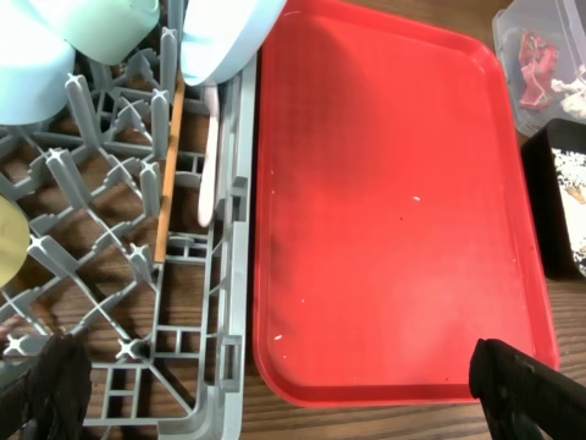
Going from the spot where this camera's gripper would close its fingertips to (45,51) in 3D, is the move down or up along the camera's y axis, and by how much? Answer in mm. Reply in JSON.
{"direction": "up", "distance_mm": 139}

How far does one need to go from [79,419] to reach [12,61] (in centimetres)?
22.5

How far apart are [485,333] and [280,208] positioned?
8.95 inches

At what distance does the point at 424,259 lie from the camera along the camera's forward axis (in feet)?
1.249

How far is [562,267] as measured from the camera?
0.400 meters

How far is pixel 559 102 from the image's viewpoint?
0.428 metres

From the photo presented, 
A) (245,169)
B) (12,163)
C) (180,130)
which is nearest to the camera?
(245,169)

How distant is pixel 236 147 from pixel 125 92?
140 mm

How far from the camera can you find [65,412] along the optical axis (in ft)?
0.276

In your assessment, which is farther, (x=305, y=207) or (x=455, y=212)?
(x=455, y=212)

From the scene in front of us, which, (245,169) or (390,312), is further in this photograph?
(390,312)

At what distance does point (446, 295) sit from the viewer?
37.6 centimetres

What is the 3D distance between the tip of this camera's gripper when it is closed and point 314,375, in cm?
23.9

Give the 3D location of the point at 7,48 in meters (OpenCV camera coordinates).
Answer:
(-0.165, -0.099, 0.224)

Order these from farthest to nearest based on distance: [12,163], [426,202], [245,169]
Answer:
[426,202], [12,163], [245,169]

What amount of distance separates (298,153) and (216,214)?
0.354ft

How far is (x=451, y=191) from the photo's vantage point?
41.7 centimetres

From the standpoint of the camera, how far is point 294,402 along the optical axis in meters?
0.290

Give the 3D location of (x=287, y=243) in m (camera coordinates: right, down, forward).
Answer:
(-0.005, 0.021, 0.344)

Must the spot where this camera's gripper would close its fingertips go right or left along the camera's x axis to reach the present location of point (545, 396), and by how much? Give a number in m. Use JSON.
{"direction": "right", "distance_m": 0.048}

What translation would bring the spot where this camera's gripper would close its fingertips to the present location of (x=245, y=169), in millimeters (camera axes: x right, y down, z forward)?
(-27, -66, 153)

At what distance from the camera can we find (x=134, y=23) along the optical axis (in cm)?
27.5

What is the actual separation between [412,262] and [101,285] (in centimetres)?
26.8

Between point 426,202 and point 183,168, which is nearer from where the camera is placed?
point 183,168

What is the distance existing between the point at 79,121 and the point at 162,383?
191 millimetres

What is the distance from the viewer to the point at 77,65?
0.290 metres

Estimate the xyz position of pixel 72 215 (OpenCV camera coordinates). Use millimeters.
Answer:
(-166, -3, 295)
